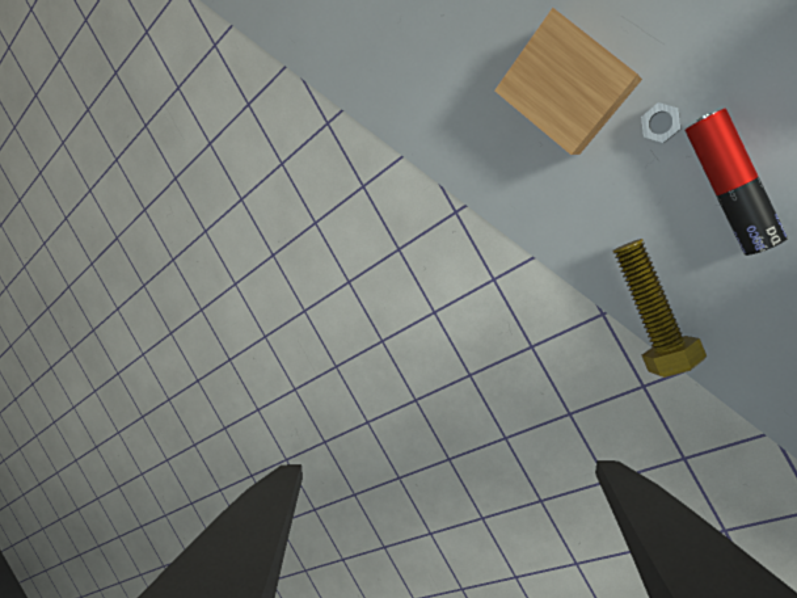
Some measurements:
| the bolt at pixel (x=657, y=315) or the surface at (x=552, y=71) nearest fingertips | bolt at pixel (x=657, y=315) |
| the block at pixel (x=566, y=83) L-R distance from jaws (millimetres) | 65 right |
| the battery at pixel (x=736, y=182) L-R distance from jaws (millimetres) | 135 right |
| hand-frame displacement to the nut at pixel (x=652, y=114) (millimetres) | 105 right / 73 up / 165 forward |
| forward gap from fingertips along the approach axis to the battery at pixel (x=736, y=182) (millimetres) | 135 |
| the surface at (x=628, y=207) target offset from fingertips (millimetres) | 103 right / 28 up / 170 forward |
